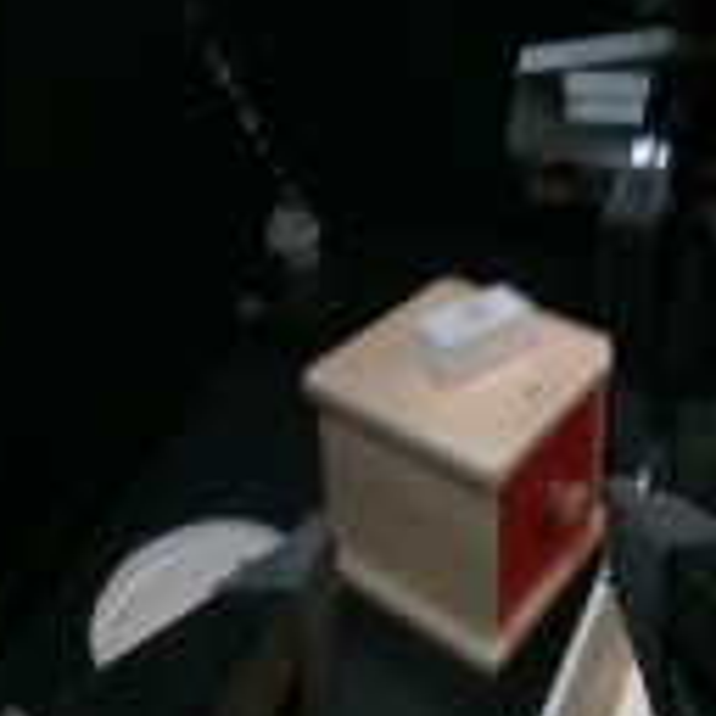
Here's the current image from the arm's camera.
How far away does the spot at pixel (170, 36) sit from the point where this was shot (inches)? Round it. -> 29 in.
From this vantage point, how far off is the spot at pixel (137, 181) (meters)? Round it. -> Depth: 0.70 m.
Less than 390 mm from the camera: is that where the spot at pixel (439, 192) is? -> no
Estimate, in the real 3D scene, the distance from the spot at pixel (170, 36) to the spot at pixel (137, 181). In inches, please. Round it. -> Close to 4 in.
